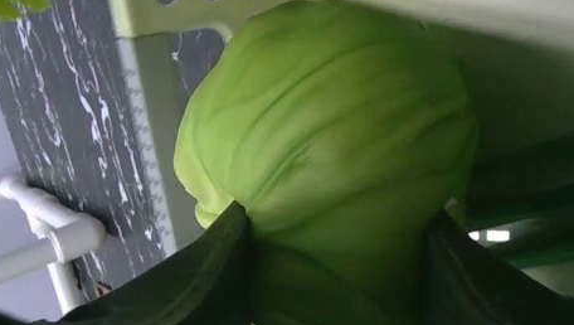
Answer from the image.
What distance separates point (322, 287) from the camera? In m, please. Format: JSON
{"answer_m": 0.117}
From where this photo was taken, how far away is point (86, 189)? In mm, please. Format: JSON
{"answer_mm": 597}
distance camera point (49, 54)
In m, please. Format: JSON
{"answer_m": 0.551}
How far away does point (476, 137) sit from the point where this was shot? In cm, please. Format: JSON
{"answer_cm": 12.5}
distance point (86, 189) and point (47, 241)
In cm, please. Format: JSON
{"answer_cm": 7.2}
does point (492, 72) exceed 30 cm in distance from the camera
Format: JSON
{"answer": false}
